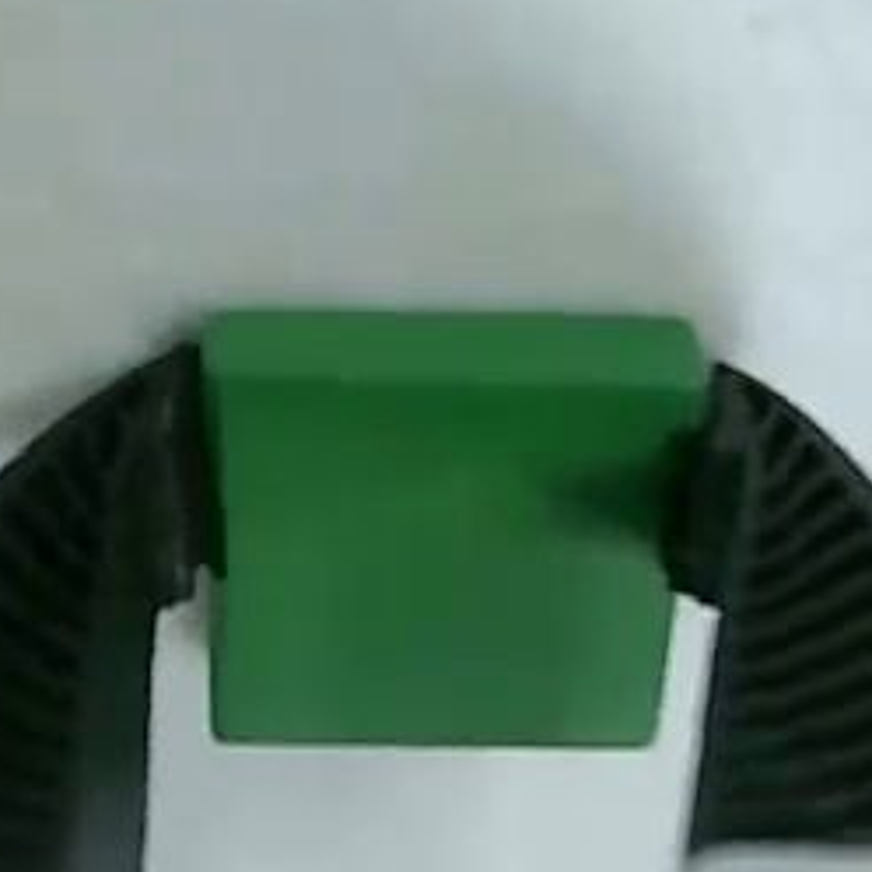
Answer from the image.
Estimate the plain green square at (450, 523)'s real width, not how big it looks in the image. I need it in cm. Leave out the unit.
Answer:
3.7
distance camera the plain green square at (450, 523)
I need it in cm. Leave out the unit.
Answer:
13.1
